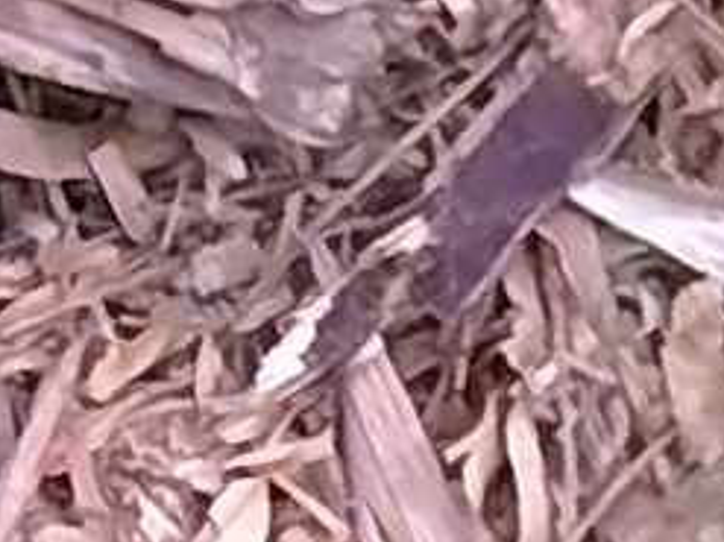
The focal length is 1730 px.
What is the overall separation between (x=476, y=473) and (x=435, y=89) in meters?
0.196

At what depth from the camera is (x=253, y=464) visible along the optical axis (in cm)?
74.9

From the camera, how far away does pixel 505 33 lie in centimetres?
82.9

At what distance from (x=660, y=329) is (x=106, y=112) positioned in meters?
0.257

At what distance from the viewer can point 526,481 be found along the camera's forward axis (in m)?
0.738

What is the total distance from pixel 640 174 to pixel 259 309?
18.0 cm

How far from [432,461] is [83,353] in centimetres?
15.5

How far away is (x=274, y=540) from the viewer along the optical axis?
29.30 inches

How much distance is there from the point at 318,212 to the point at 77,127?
116mm

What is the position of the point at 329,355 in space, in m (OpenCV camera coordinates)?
(-0.014, 0.036, 0.753)

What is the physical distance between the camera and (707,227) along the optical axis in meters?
0.781

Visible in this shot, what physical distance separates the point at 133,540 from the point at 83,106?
20.1cm

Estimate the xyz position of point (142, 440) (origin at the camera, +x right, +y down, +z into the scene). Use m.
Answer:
(-0.095, 0.074, 0.752)

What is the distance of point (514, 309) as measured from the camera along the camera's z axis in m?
0.774

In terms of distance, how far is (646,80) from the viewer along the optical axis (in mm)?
825

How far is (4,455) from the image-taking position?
28.67 inches

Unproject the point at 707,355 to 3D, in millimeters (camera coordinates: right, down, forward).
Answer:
(141, 34, 762)

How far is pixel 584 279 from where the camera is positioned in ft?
2.538
